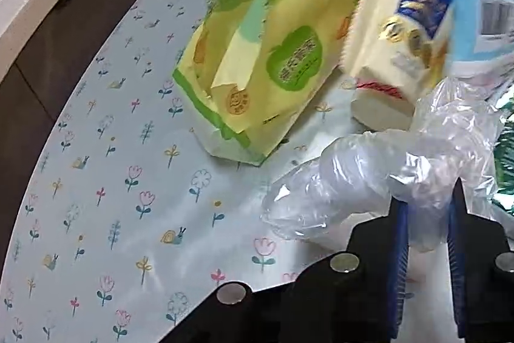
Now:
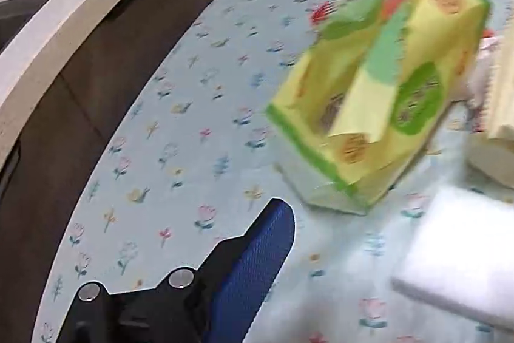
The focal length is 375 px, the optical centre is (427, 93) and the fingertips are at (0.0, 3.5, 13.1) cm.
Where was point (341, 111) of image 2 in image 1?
[219, 68]
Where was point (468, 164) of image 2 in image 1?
[353, 119]
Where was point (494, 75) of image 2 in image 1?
[355, 27]
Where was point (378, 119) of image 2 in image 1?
[246, 71]
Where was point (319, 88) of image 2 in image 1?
[217, 55]
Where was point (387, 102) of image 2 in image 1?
[254, 57]
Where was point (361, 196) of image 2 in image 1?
[254, 148]
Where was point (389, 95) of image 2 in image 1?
[256, 51]
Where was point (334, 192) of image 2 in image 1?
[225, 141]
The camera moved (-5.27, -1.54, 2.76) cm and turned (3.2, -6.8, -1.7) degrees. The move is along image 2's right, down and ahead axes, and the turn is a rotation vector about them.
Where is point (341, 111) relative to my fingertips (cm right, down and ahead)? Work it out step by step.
Match in image 1: (219, 68)
Lens distortion: too large to triangulate
Depth ≈ 17.0 cm
Right of the camera = (x - centre x) * depth / focal length = (341 - 427) * 17.0 / 375 = -3.9 cm
Down from the camera = (y - centre y) * depth / focal length = (111 - 93) * 17.0 / 375 = 0.8 cm
From the fingertips = (right, down, depth) - fingertips = (-3.9, 0.8, 17.0) - (0.0, 3.5, 13.1) = (-3.9, -2.7, 3.9) cm
Is that point where the fingertips would close? no
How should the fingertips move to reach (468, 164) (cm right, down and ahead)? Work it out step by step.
Match in image 1: (353, 119)
Lens distortion: small
Corrected for the turn = (353, 119) rotated by (-3.2, 6.8, 1.7) degrees = (397, 138)
Parallax in x = 397 - 468 = -71 px
Pixels from centre = 397 - 427 = -30 px
Depth = (focal length * move right - pixels from centre * move ahead) / parallax = (375 * (-5.27) - (-30) * 2.76) / (-71) = (-1976.25 - (-82.8)) / (-71) = -1893.45 / (-71) = 26.7 cm
Right of the camera = (x - centre x) * depth / focal length = (468 - 427) * 26.7 / 375 = 2.9 cm
Down from the camera = (y - centre y) * depth / focal length = (164 - 93) * 26.7 / 375 = 5.1 cm
From the fingertips = (right, down, depth) - fingertips = (2.9, 5.1, 26.7) - (0.0, 3.5, 13.1) = (2.9, 1.6, 13.6) cm
Is that point where the fingertips would close? no
